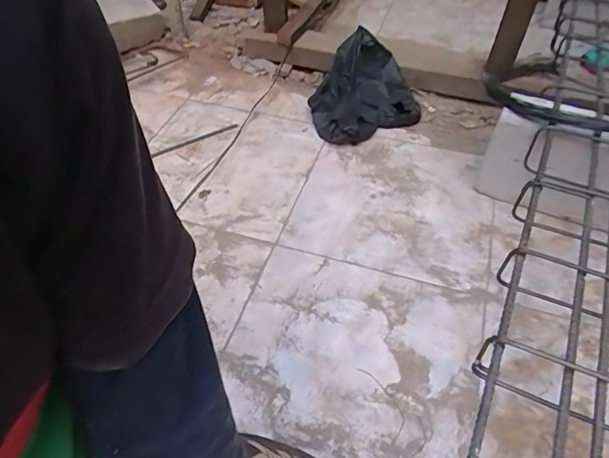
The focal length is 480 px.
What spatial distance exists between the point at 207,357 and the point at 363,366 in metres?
0.497

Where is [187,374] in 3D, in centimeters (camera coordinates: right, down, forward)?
(-7.4, 9.2, 30.1)

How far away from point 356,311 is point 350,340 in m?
0.060

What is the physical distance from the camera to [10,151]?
0.173 metres

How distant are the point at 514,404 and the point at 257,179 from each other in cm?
66.4

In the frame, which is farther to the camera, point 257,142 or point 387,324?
point 257,142

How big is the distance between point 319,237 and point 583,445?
543mm

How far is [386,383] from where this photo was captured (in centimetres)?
74.3

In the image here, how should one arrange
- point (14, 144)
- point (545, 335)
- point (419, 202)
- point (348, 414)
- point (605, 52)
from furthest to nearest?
point (605, 52), point (419, 202), point (545, 335), point (348, 414), point (14, 144)

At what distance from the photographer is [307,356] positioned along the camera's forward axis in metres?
0.774

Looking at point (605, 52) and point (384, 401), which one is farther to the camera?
point (605, 52)

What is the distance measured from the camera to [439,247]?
3.055 feet

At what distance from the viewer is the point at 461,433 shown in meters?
0.695

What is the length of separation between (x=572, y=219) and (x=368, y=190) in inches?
15.94

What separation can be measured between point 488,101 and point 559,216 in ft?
1.380

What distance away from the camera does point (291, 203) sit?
1014 millimetres

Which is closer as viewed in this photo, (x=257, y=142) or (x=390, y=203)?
(x=390, y=203)

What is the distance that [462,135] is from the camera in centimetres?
121.5

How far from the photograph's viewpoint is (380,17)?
5.987ft

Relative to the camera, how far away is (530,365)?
747 millimetres

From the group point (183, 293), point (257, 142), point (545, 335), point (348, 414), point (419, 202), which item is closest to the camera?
point (183, 293)

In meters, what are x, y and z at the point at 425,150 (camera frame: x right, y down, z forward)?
(0.296, -0.191, 1.163)

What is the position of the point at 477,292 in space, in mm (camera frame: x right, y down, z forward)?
(314, 114, 864)
